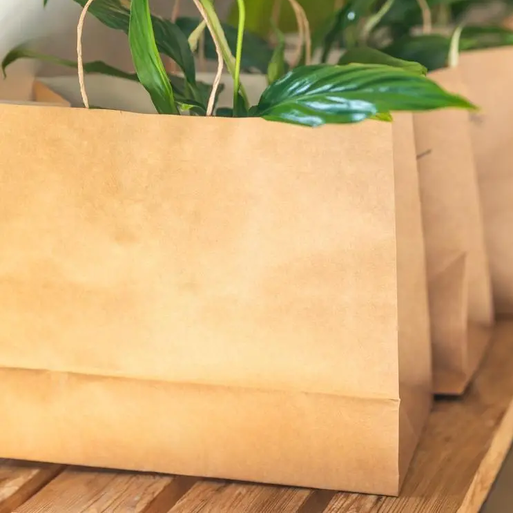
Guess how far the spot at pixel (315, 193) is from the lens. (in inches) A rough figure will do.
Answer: ~34 inches.
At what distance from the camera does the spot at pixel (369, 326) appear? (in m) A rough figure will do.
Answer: ~0.89 meters.
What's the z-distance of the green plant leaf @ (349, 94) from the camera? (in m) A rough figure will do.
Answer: ~0.83 meters.
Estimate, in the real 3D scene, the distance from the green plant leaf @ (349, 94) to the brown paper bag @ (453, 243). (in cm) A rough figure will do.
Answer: ~28 centimeters.
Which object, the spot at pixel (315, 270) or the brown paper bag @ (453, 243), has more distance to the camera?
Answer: The brown paper bag @ (453, 243).
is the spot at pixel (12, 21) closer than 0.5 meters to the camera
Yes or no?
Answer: No.
